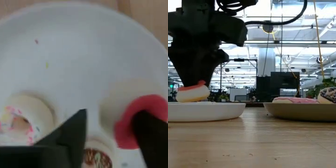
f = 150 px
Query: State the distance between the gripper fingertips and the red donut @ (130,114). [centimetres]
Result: 1.7 centimetres
